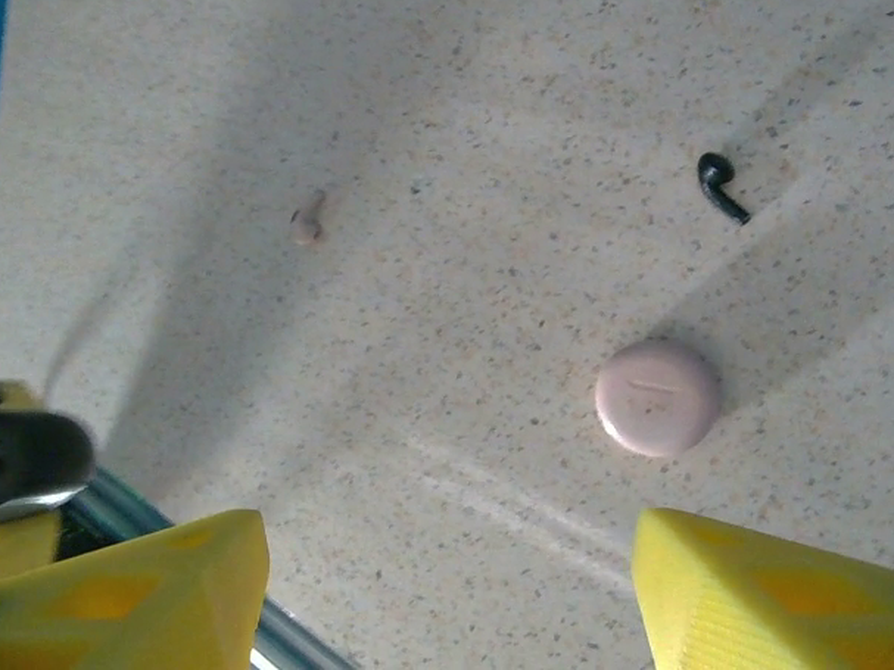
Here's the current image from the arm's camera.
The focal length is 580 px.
> If the image is turned a quarter turn counterclockwise, does the pink round disc end up lower or higher than the pale pink earbud at x=308, y=226?
Higher
> Answer false or true: the pink round disc is to the right of the pale pink earbud at x=308, y=226.
True
> Assuming the black earbud at x=716, y=171 and the pale pink earbud at x=308, y=226 were identical in real size, which would cover more pixels, the black earbud at x=716, y=171 or the pale pink earbud at x=308, y=226?
The black earbud
> If y counts upward from the bottom of the image, does min(y of the black earbud at x=716, y=171, y of the pink round disc) equal the y of the black earbud at x=716, y=171?
No
